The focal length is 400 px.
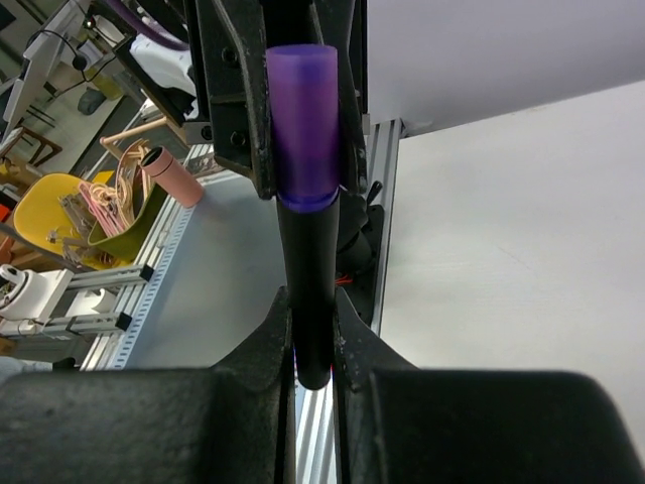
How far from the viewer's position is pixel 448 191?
1.933 ft

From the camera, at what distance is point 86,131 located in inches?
167.35

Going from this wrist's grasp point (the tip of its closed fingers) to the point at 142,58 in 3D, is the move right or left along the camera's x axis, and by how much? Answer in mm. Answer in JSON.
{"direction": "left", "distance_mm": 195}

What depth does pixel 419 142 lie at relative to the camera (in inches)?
26.70

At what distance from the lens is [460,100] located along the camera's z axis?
689 millimetres

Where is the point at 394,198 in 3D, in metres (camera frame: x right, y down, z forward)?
(0.119, -0.072, 0.633)

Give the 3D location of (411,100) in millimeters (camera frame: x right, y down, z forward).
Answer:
(165, -257, 708)

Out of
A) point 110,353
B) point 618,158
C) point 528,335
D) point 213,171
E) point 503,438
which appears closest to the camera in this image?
point 503,438

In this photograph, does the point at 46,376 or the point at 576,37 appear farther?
the point at 576,37

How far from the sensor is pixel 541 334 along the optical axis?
42.0cm

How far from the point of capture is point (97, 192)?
1.57 metres

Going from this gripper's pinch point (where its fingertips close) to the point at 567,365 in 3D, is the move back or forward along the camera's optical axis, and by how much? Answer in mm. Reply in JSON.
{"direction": "forward", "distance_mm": 244}

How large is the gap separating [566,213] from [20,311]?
3.362 ft

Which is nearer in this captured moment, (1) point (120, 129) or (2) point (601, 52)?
(2) point (601, 52)

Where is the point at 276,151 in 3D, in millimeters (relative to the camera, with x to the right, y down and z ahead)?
(-10, -20, 87)

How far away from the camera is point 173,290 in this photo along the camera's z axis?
75.2cm

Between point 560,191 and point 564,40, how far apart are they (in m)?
0.25

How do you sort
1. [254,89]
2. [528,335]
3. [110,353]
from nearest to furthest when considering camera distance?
[254,89] → [528,335] → [110,353]

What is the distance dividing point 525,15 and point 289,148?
25.13 inches

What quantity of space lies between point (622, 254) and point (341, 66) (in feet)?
1.52

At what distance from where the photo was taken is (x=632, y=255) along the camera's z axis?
1.387 ft

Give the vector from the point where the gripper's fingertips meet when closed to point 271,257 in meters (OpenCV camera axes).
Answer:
(-0.083, 0.004, 0.533)

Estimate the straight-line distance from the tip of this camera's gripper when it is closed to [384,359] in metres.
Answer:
0.07

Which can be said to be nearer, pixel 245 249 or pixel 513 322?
pixel 513 322

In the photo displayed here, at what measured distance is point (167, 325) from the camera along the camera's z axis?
2.316 ft

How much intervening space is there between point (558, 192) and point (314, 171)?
0.52 m

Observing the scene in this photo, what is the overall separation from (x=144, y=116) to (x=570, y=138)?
1294 millimetres
